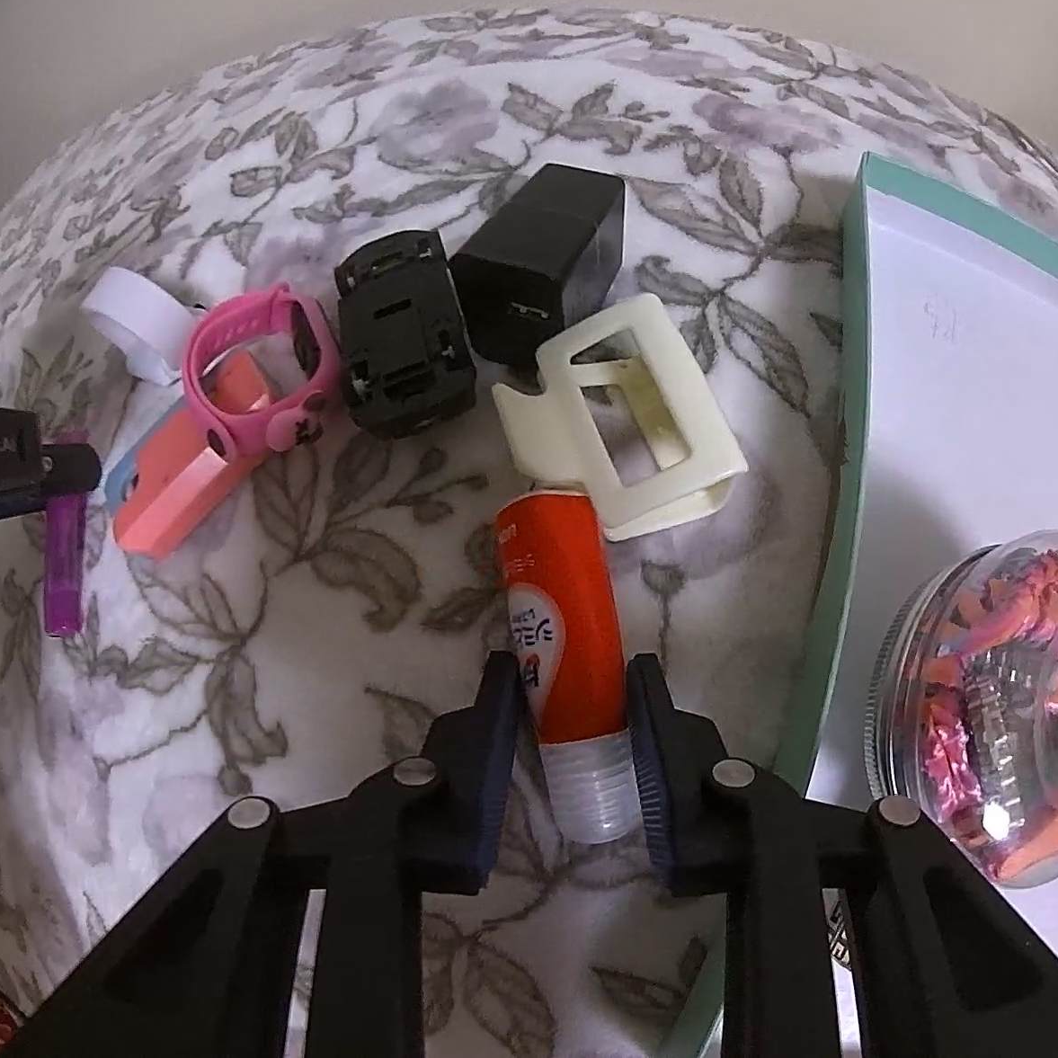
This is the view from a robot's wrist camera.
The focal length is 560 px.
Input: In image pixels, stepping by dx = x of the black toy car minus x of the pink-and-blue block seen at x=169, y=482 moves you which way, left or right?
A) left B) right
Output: B
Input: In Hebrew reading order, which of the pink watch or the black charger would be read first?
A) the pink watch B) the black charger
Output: B
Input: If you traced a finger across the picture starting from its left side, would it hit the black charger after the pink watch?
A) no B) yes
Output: B
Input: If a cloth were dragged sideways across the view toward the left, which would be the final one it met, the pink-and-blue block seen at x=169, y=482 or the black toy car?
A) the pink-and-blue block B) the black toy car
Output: A
